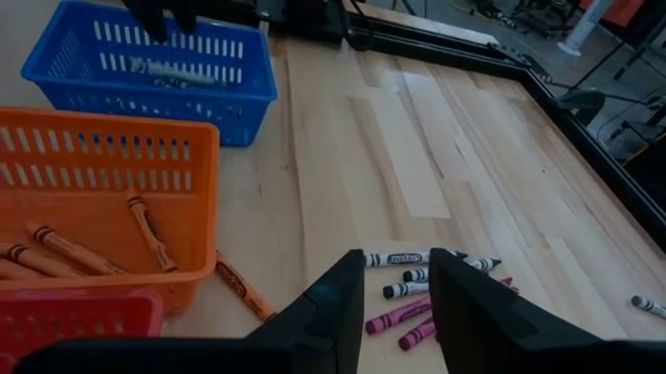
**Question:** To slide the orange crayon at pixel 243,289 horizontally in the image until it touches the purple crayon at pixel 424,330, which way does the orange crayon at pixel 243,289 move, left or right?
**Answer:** right

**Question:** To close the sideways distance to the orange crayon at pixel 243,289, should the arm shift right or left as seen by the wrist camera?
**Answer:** left

